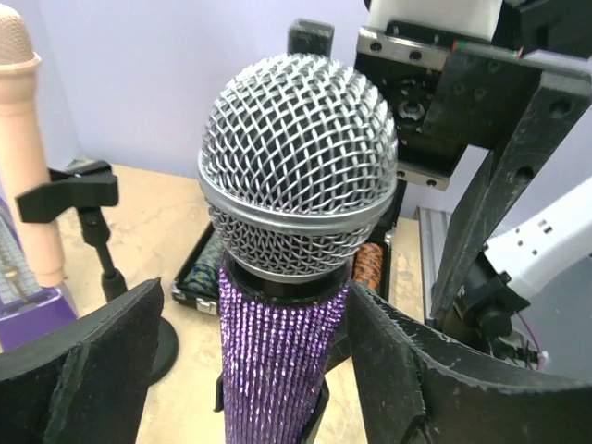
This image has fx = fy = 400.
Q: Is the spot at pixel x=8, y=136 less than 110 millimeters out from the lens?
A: no
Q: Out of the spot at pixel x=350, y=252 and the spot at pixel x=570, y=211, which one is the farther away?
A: the spot at pixel x=570, y=211
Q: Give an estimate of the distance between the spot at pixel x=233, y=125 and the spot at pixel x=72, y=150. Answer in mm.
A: about 886 millimeters
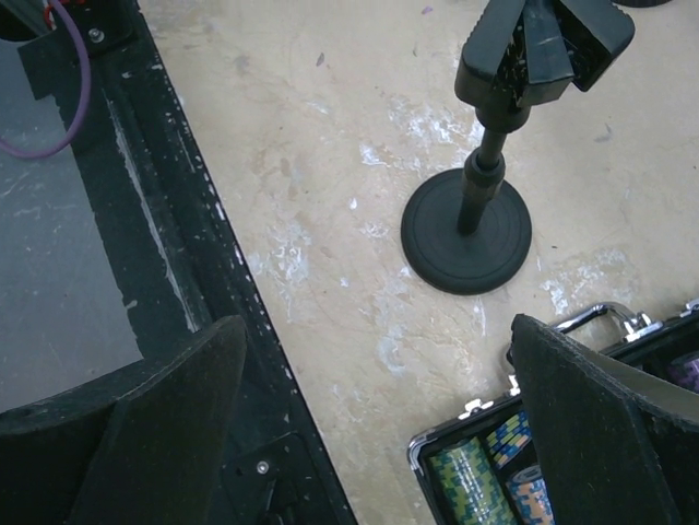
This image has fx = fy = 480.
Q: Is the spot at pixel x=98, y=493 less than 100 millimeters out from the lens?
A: yes
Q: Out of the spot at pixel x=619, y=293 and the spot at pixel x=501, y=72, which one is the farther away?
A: the spot at pixel x=619, y=293
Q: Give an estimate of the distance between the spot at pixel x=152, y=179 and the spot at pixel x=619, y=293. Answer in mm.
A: about 427 millimeters
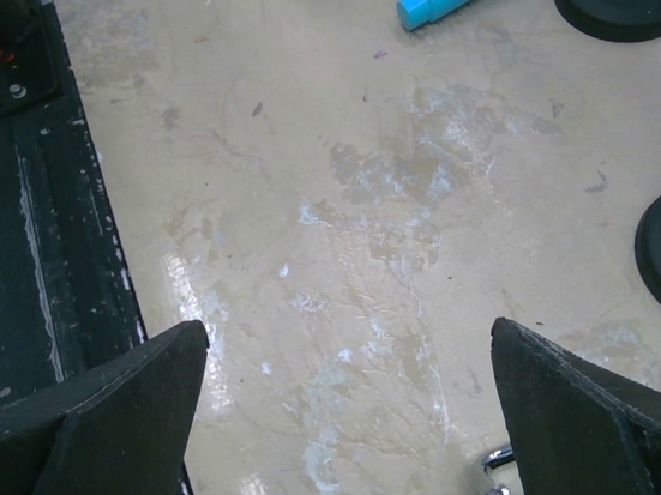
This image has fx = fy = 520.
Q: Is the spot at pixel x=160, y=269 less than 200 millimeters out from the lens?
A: no
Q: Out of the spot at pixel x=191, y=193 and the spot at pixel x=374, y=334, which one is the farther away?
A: the spot at pixel x=191, y=193
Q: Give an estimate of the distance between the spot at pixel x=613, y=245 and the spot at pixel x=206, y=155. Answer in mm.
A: about 313 millimeters
